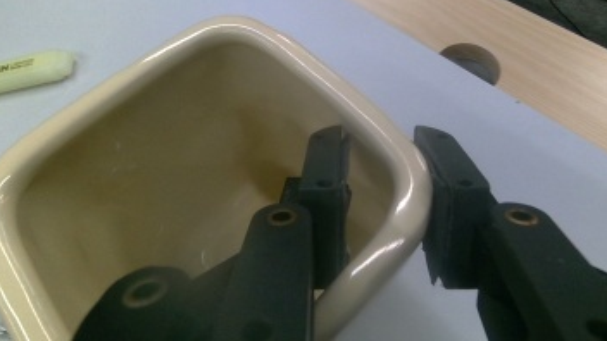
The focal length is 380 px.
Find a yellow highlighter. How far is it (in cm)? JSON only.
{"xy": [43, 68], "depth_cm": 26.7}
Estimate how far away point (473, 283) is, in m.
0.08
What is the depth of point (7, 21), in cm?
31.1
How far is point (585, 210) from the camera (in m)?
0.21
